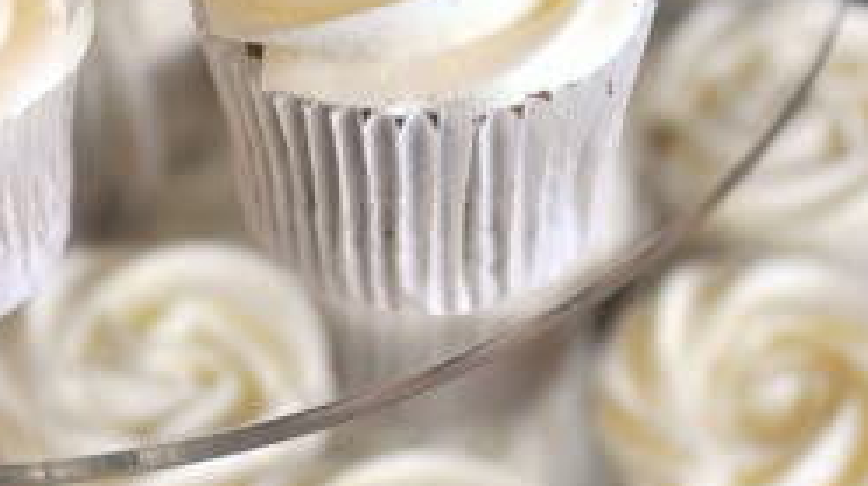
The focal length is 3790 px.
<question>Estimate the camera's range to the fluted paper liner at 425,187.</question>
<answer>Around 0.540 m.</answer>
